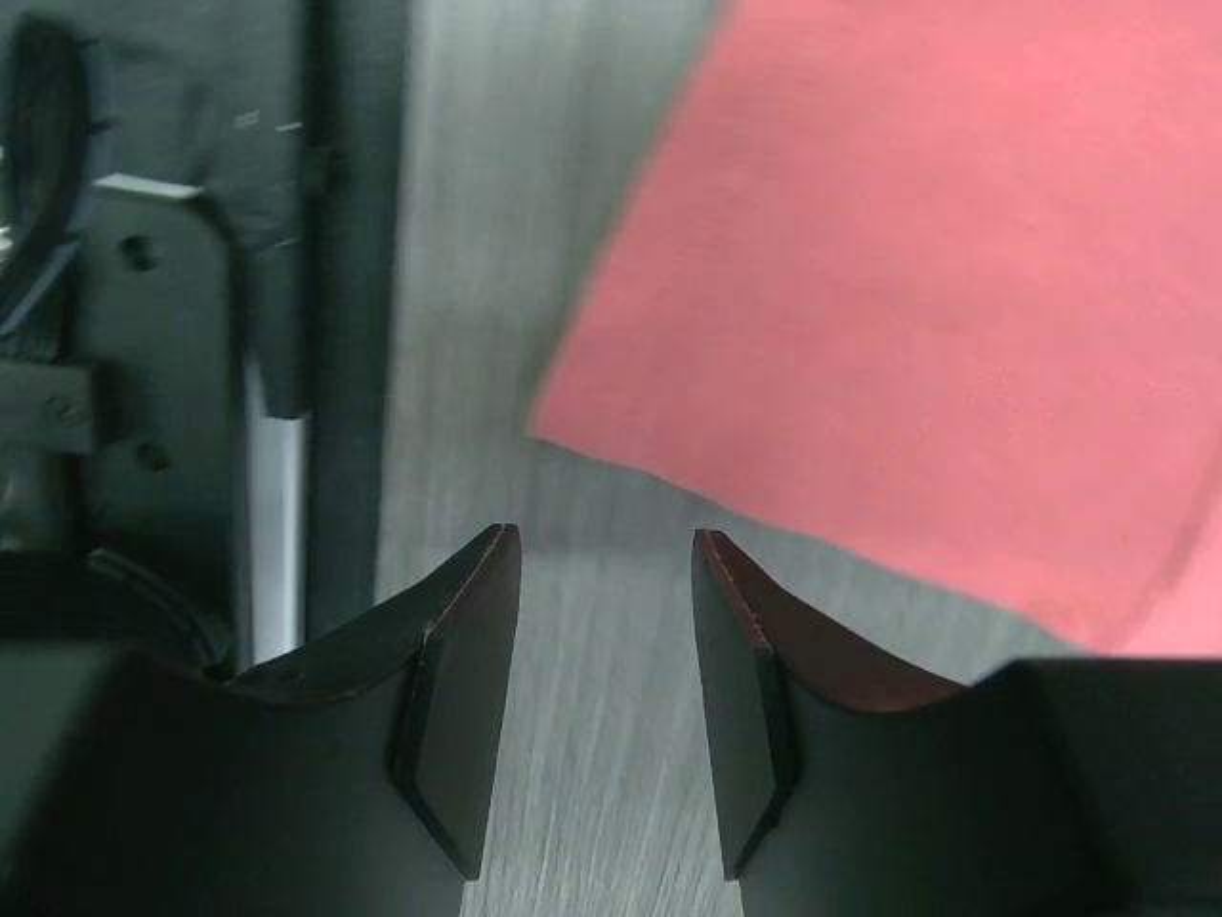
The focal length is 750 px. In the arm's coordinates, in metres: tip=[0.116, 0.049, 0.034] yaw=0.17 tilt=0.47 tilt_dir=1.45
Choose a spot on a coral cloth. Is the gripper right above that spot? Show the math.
Coral cloth: at (902, 314)
Spot straight below the gripper: (586, 492)
Error right in the image: about 0.068 m
Error up in the image: about 0.040 m
Image right, in the arm's axes = (cos(yaw), sin(yaw)) = (cos(0.17), sin(0.17)) = (0.986, 0.169)
Image up, in the arm's axes = (-sin(yaw), cos(yaw)) = (-0.169, 0.986)
Move = error right * image right + error up * image up = 0.068 * (0.986, 0.169) + 0.040 * (-0.169, 0.986) = (0.060, 0.051) m
Goal = tip + move = (0.116, 0.049) + (0.060, 0.051) = (0.176, 0.100) m
Length of the move = sqrt(0.060^2 + 0.051^2) = 0.079 m
Lined up (within 0.02 m)? 0.079 >= 0.02, so no
